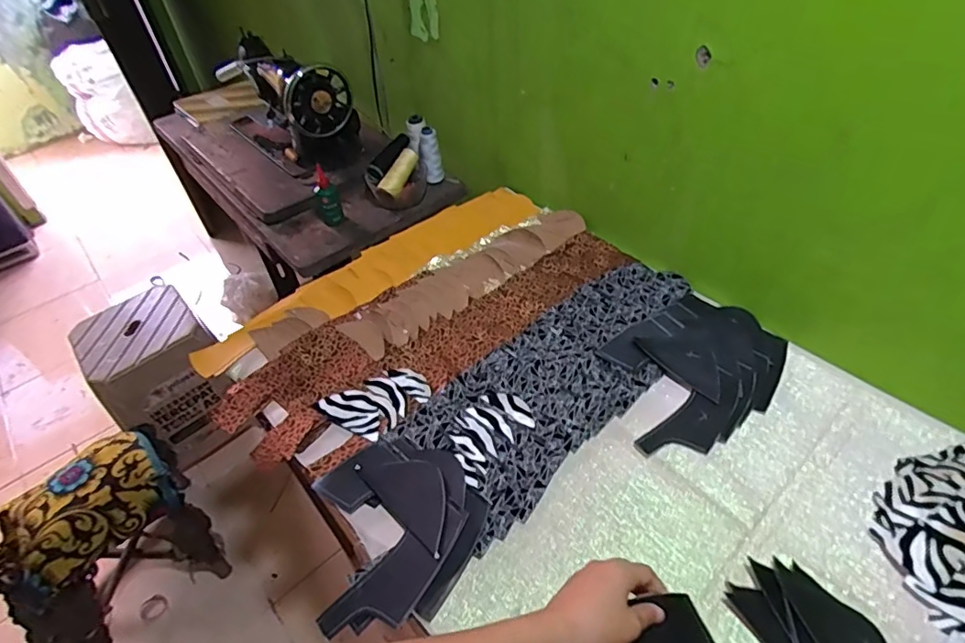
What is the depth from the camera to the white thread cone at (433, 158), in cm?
108.5
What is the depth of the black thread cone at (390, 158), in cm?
106.2
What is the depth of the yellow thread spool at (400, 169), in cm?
105.0
